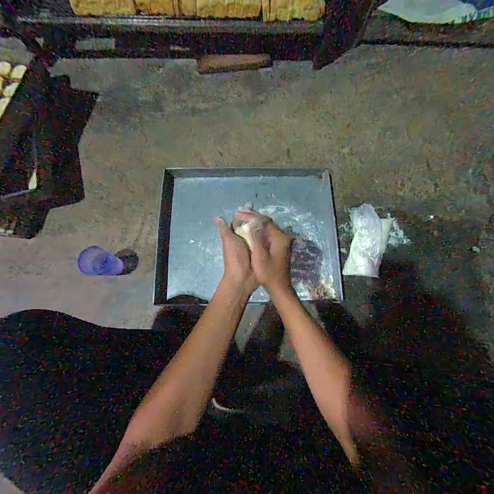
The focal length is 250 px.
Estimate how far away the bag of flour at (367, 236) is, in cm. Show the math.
Opposite edges: (370, 204), (361, 276)
True span ≈ 21.5 cm
Span in pixels = √((370 − 361)² + (276 − 204)²) = 73 px
Distance = focal length × true span / span in pixels = 250 × 21.5 / 73 = 73.6 cm
